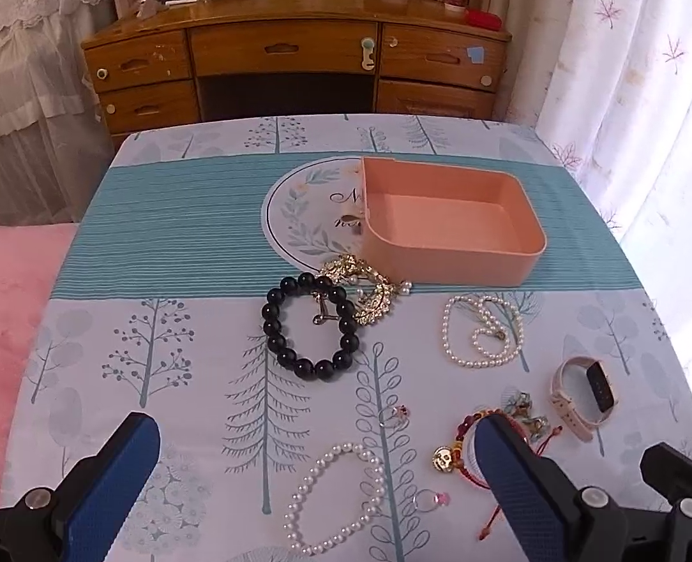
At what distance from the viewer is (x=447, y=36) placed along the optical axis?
83.6 cm

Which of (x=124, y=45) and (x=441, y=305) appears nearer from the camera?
(x=441, y=305)

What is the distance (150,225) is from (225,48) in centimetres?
73.2

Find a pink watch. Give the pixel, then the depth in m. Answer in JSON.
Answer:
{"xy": [584, 397], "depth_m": 0.287}

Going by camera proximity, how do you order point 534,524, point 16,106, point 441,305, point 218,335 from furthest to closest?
point 16,106, point 441,305, point 218,335, point 534,524

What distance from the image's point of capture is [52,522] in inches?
1.99

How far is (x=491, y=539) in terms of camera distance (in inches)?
8.53

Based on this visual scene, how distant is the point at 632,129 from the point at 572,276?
327mm

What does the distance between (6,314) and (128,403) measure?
1.317 ft

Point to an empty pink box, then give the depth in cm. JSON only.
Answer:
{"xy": [447, 217], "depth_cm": 41.4}

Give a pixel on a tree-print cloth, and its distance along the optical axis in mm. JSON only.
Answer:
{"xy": [214, 408], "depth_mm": 271}

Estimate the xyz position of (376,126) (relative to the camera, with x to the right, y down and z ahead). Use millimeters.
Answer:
(46, -224, 540)

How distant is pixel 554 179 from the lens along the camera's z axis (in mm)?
491

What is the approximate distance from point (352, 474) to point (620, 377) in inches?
10.45

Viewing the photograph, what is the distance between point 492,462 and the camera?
0.314 ft

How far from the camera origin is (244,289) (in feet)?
1.126

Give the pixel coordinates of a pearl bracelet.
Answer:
(338, 497)

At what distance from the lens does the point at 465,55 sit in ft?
2.867

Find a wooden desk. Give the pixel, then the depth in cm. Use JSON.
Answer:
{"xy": [297, 57], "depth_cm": 89.8}

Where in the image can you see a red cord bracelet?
(463, 448)

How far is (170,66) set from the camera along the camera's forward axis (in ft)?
2.896

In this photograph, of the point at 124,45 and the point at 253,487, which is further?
the point at 124,45

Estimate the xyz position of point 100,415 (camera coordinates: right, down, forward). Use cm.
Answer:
(-19.5, 10.7, 25.6)
